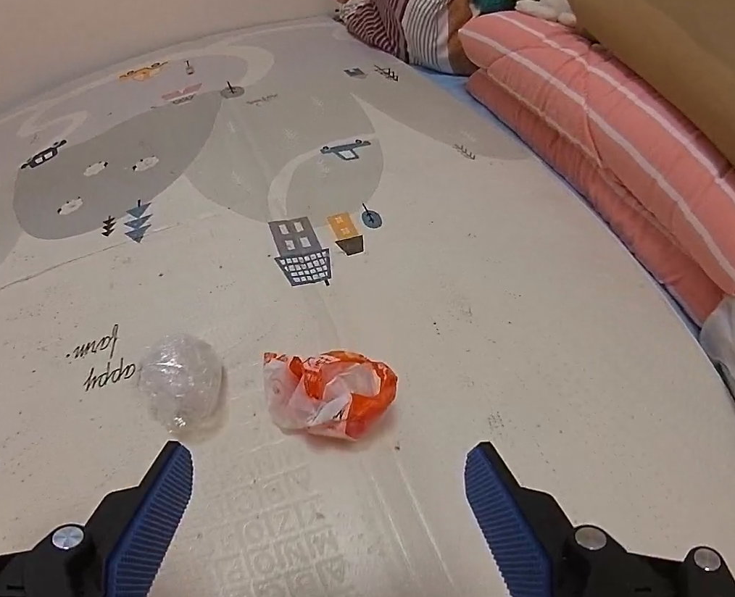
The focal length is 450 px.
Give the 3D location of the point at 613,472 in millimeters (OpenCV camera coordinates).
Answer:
(220, 146, 328)

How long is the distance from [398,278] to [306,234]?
11.3cm

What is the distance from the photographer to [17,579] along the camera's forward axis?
2.15 inches

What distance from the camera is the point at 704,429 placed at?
1.149ft

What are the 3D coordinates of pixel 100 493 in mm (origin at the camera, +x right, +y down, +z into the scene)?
(-222, 161, 298)

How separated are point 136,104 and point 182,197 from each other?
1.383ft

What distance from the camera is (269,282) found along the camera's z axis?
435 mm

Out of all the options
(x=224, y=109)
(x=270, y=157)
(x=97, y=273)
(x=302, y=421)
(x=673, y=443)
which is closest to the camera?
(x=302, y=421)

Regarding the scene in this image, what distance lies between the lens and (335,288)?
43.8 centimetres

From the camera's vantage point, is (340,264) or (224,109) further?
(224,109)

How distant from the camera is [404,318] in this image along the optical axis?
42.1 centimetres

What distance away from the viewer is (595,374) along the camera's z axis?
390 millimetres

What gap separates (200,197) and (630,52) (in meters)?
0.583

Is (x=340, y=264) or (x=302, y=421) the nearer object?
(x=302, y=421)

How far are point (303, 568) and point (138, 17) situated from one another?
1301mm

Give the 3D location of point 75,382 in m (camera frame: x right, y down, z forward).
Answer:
(-0.282, 0.077, 0.359)

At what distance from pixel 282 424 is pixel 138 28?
1189 millimetres

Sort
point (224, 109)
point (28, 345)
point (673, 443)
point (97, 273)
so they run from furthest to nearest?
point (224, 109) → point (97, 273) → point (28, 345) → point (673, 443)

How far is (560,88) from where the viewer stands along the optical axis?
0.518 m

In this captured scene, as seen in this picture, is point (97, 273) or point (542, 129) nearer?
point (97, 273)

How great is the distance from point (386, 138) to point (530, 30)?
0.301 m

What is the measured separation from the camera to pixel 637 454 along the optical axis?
1.107 feet

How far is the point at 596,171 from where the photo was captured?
0.535 metres
